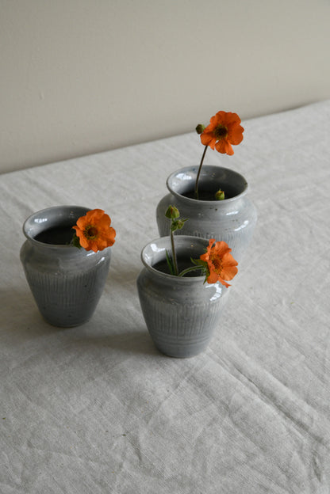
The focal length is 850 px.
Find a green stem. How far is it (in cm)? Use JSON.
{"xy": [199, 172], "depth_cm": 84.6}
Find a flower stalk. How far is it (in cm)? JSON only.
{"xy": [220, 138], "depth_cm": 77.9}
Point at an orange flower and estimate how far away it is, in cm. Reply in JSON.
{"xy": [95, 230], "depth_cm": 73.9}
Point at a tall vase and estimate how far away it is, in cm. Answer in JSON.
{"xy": [62, 267], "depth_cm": 76.5}
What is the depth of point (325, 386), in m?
0.75
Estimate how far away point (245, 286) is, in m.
0.88
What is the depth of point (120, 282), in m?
0.89
